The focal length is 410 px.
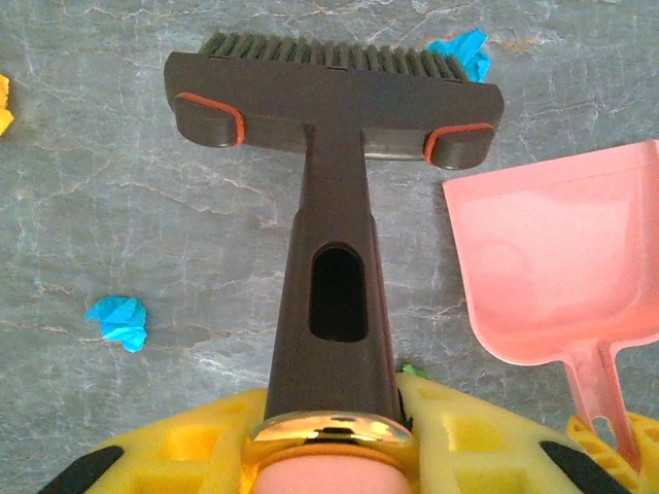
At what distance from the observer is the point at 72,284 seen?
0.26 metres

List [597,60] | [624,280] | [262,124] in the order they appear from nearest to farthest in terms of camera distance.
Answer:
1. [262,124]
2. [597,60]
3. [624,280]

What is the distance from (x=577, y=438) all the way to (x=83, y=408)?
0.32m

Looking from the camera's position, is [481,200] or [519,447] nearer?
[519,447]

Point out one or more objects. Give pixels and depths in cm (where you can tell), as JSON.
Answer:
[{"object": "blue paper scrap", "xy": [461, 51]}, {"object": "dark brown hand brush", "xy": [332, 103], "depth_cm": 14.6}]

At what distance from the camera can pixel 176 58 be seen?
0.16 m

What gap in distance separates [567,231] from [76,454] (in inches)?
14.68

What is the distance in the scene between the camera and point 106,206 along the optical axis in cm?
24.9

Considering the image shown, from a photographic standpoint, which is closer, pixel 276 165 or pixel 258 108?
pixel 258 108

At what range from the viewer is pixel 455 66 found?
0.18m

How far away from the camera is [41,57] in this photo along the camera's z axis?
232 millimetres

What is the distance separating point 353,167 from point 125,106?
0.19 meters

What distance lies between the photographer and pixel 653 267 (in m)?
0.28

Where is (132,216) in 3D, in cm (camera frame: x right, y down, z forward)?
(-12.0, -2.0, 25.2)

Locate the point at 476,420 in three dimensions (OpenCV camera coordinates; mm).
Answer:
(26, 29, 68)

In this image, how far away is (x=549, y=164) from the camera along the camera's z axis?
0.27 metres

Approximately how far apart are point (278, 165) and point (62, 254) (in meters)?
0.15

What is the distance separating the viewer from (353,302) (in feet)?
0.27
